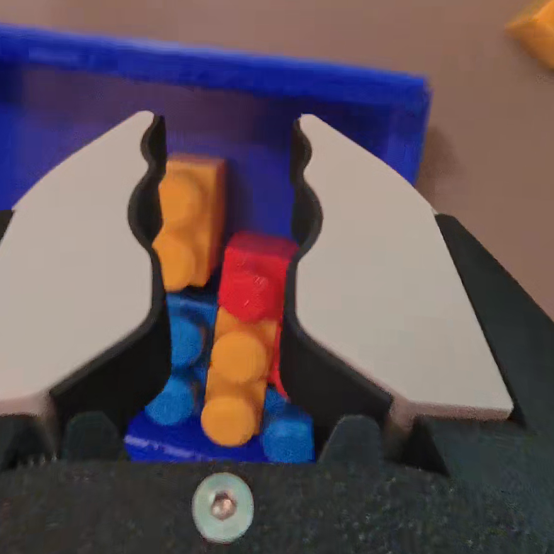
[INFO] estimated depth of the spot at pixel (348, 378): 72 mm.
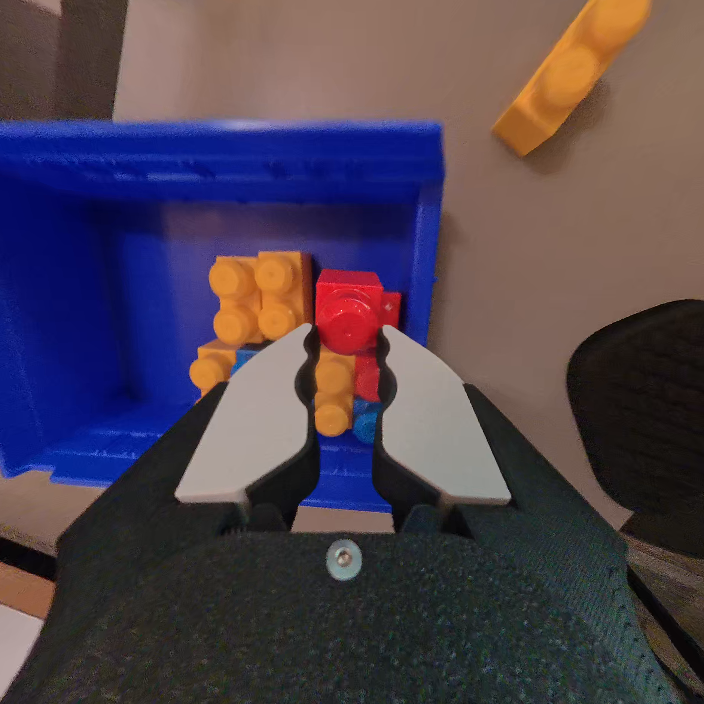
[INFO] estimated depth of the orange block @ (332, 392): 219 mm.
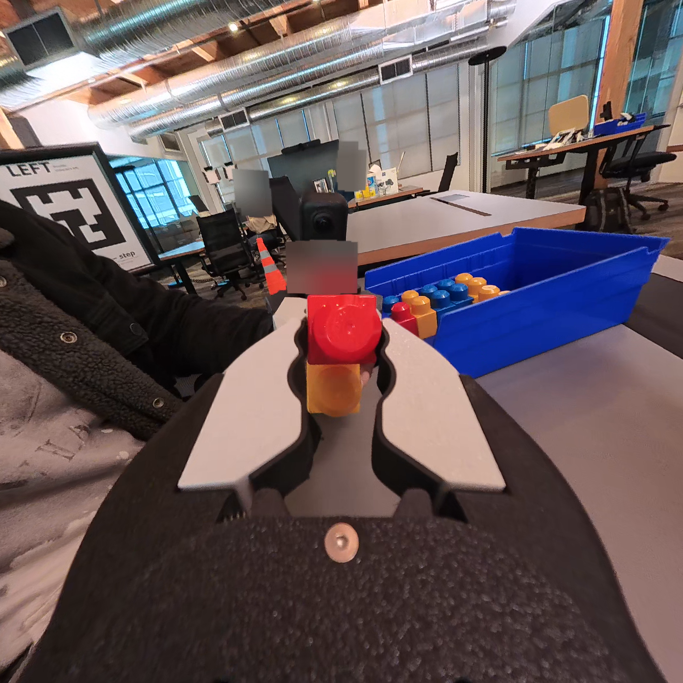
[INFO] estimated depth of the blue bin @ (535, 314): 308 mm.
